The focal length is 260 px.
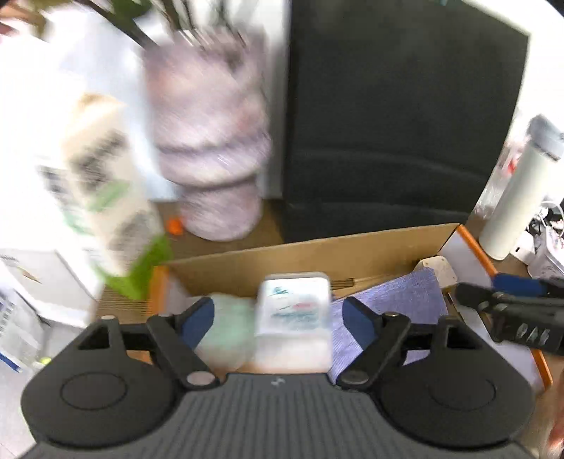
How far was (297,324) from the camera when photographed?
20.4 centimetres

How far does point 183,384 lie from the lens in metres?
0.056

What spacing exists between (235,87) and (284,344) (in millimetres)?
213

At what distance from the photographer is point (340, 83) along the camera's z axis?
0.194 metres

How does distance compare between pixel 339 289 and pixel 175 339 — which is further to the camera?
pixel 339 289

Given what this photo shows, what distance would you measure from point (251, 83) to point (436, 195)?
23.9cm

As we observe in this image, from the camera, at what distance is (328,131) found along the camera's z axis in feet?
0.742

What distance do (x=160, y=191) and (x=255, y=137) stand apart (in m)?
0.218

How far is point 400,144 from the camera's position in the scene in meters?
0.233

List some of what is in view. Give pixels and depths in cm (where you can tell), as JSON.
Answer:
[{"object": "white block", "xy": [437, 268], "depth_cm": 25.7}, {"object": "white bottle", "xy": [515, 191]}, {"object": "black chair", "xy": [398, 124], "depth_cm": 21.9}, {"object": "tabletop", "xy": [226, 247]}, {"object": "white pack", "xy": [294, 318], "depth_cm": 20.7}, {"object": "purple cloth", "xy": [398, 300], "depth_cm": 24.6}]

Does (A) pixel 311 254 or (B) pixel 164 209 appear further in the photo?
(B) pixel 164 209

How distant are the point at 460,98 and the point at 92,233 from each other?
36.0 cm

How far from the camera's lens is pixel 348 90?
19.8 centimetres

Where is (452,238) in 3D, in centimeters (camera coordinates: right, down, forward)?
(20.8, 0.3, 26.8)

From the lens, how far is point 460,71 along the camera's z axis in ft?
0.558

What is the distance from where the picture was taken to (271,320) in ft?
0.682

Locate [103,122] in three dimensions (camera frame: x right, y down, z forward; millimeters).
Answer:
(-132, -85, 151)

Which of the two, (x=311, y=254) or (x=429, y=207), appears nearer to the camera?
(x=311, y=254)
